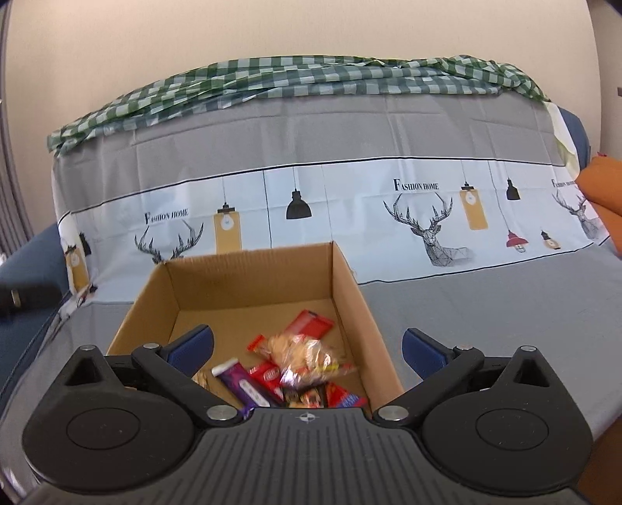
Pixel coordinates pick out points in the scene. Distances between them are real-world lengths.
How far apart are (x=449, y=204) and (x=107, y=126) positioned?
34.40 inches

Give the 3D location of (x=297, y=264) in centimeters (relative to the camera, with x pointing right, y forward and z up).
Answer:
(-1.5, 44.2, -0.5)

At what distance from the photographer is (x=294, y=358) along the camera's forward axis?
306 millimetres

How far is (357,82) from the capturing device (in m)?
0.609

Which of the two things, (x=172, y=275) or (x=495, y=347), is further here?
(x=172, y=275)

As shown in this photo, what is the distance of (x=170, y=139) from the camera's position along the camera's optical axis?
0.597m

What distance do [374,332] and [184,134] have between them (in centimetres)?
60.9

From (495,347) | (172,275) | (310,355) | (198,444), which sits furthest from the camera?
(172,275)

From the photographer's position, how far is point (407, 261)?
1.992ft

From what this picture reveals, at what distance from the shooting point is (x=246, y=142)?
2.038 feet

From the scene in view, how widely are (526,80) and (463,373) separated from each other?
42.36 inches

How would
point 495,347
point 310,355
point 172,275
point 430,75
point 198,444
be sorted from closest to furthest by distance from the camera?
point 198,444
point 310,355
point 495,347
point 172,275
point 430,75

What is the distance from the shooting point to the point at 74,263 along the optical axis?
532 mm

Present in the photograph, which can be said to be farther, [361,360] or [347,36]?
[347,36]

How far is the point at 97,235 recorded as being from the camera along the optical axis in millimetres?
616

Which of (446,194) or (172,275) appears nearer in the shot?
(172,275)

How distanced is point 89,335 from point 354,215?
2.051ft

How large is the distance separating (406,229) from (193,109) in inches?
22.65

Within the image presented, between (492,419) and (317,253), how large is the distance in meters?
0.393

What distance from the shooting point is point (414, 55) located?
27.85 inches

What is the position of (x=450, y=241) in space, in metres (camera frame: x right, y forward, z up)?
(0.338, 0.630, 0.046)

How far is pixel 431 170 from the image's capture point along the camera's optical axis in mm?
659

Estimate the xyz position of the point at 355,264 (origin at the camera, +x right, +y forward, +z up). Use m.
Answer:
(0.101, 0.619, -0.007)
